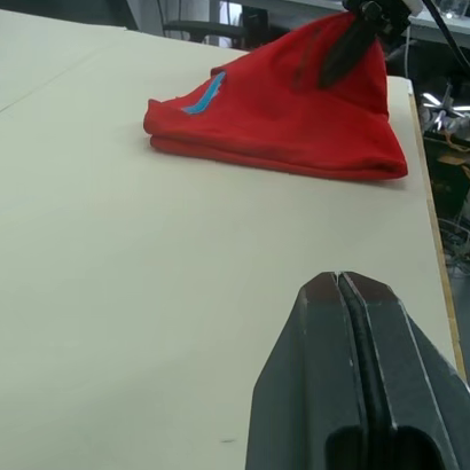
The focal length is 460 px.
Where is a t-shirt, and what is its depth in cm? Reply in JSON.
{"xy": [277, 112], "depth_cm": 42.4}
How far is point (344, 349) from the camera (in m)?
0.067
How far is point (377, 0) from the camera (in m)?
0.398
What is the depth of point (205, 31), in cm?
111.0
